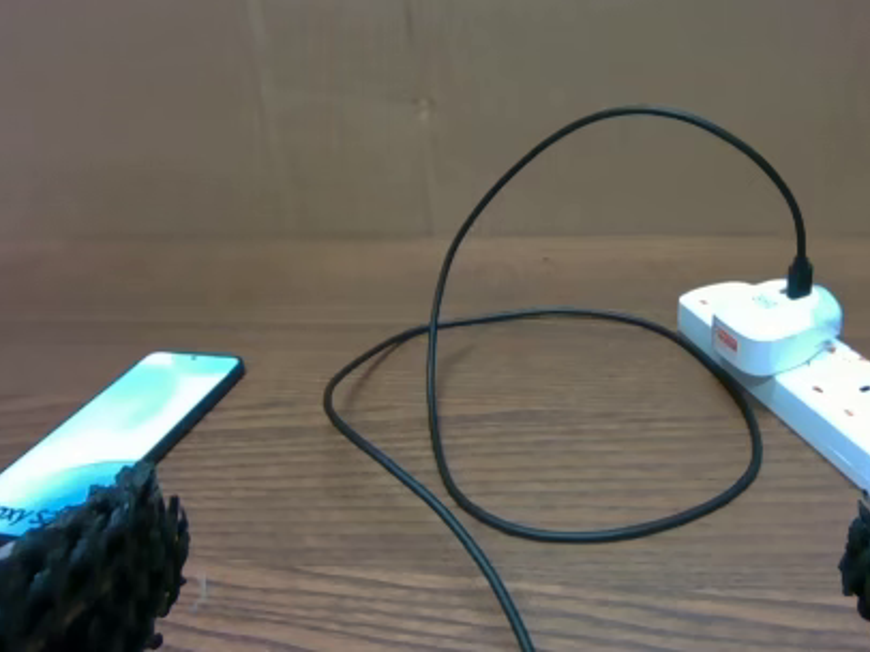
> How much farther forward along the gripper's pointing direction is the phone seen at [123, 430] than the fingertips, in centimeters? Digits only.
25.2
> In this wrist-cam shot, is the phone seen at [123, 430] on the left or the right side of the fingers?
left
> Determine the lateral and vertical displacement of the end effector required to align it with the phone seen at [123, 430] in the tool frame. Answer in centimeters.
24.1 left, 18.4 down
